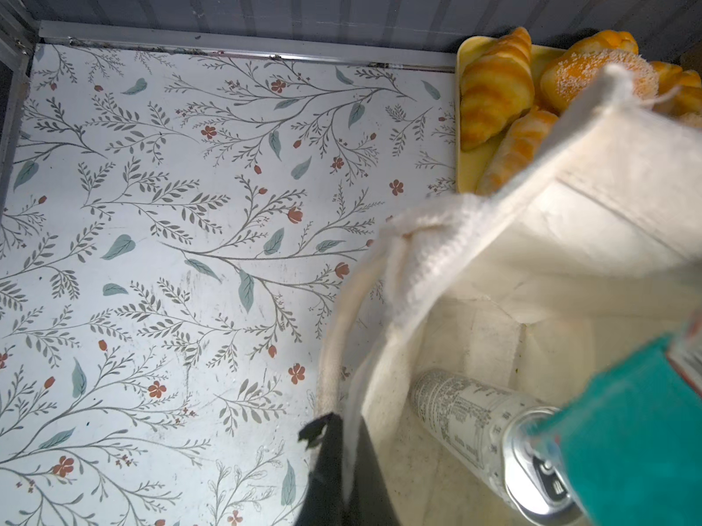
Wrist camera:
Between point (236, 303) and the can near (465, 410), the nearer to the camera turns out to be the can near (465, 410).
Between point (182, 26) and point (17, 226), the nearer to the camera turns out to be point (17, 226).
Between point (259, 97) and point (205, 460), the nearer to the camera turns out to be point (205, 460).
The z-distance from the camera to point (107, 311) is 27.5 centimeters.
